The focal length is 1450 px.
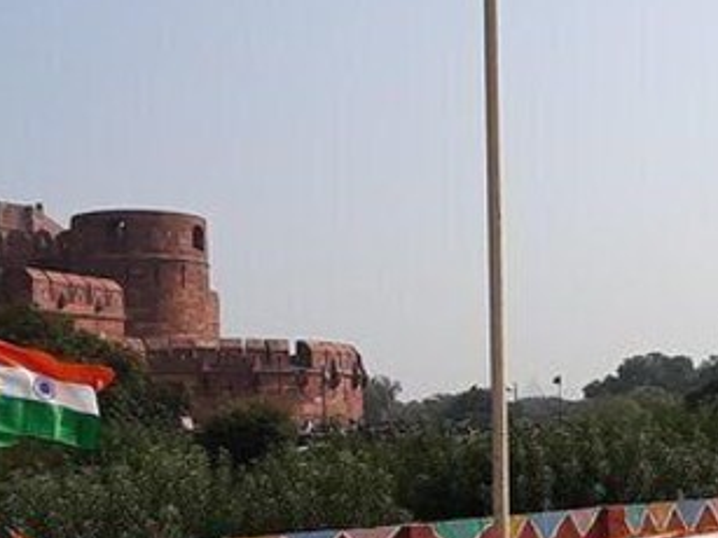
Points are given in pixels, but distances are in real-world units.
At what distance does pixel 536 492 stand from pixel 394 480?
70.4 inches

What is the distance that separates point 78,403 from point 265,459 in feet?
22.4

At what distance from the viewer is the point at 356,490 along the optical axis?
14.5 metres

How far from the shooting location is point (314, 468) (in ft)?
48.0

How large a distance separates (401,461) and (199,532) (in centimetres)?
391

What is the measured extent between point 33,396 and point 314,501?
6370mm

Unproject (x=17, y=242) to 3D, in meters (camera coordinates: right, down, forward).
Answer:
(-17.53, -1.35, 74.21)

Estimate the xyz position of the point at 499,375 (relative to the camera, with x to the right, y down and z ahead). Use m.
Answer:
(1.05, 0.81, 10.92)

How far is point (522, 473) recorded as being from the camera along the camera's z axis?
16256 millimetres

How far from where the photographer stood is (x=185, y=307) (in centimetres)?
7555

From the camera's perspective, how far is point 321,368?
222ft

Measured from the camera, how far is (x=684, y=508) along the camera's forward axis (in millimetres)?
14841

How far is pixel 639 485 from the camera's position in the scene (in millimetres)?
16650

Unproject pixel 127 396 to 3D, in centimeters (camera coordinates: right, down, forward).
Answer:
(-864, 475, 5351)

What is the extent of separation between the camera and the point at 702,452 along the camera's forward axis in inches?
699

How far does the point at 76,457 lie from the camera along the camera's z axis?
16515 mm
